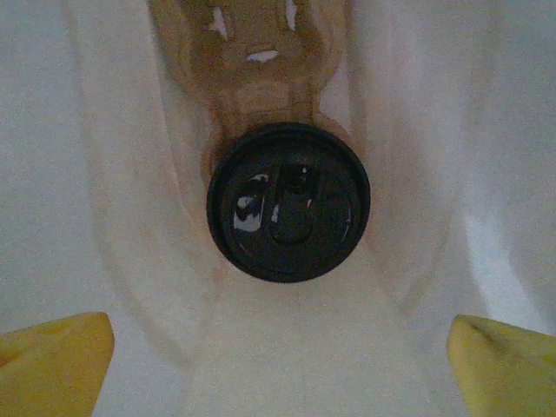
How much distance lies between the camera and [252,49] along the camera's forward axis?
23.7 cm

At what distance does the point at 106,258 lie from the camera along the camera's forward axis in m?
0.285

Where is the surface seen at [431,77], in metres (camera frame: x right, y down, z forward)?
(0.101, -0.085, 0.220)

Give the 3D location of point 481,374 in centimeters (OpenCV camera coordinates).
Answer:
(4.9, 4.0, 8.0)

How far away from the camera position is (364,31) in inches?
8.54

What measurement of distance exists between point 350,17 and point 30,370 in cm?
22.8

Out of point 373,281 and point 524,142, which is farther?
point 373,281

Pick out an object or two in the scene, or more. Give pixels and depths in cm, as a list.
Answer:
- brown pulp carrier [253,52]: 23.8 cm

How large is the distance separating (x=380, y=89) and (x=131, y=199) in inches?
7.82

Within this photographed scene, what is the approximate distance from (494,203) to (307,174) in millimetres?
154

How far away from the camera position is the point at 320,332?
0.254m

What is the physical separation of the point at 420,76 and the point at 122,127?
206 mm

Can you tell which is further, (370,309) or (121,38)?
(370,309)

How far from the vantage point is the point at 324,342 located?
0.818 ft

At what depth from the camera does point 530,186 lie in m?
0.220

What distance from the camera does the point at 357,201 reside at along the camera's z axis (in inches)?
6.69

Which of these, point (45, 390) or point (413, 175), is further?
point (413, 175)

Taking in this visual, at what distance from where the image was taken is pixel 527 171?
218 millimetres
